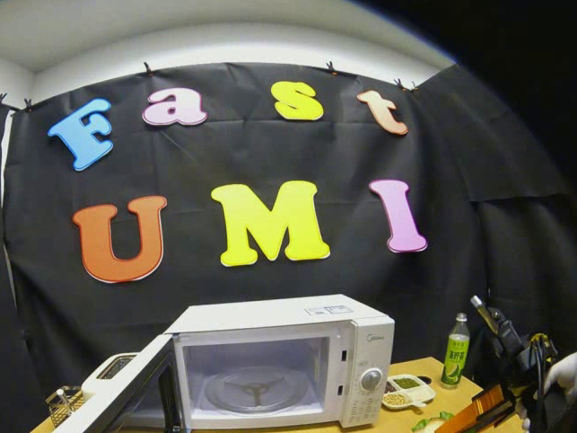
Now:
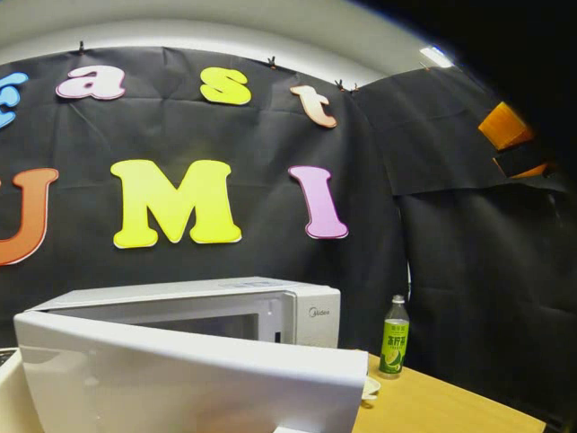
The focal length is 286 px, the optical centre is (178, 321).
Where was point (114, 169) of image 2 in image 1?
[214, 194]
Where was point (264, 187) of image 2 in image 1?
[348, 203]
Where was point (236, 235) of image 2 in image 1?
[325, 252]
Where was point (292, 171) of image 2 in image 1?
[372, 186]
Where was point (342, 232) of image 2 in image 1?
[421, 245]
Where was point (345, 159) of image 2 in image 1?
[421, 167]
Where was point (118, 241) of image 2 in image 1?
[224, 260]
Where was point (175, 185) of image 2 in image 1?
[269, 207]
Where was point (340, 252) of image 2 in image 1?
[421, 262]
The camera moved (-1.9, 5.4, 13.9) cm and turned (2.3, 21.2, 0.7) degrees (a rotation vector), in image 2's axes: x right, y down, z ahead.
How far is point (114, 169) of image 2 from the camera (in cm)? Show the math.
Same point in image 1: (214, 194)
Lens distortion: too large to triangulate
Depth: about 64.2 cm
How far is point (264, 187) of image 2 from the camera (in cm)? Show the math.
Same point in image 1: (348, 203)
Lens distortion: too large to triangulate
Depth: about 72.5 cm
